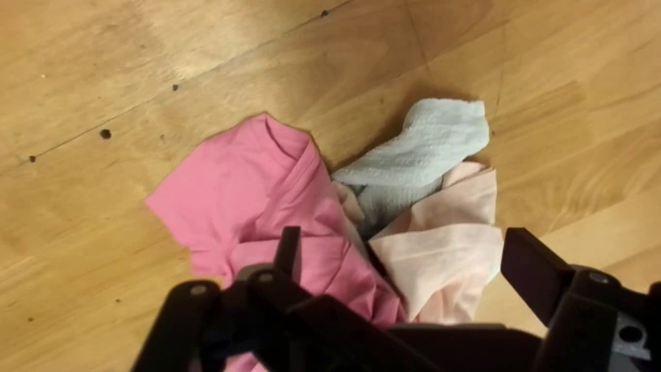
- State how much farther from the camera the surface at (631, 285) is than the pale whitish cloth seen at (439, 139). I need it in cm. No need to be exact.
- approx. 14 centimetres
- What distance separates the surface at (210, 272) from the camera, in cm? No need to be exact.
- approx. 39 centimetres
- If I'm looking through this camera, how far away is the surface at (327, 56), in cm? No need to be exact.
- approx. 33 centimetres
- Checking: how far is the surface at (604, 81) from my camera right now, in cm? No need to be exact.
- approx. 37 centimetres
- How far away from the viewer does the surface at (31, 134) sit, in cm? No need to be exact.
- approx. 33 centimetres
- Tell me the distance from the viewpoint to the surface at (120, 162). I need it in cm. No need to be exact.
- approx. 35 centimetres
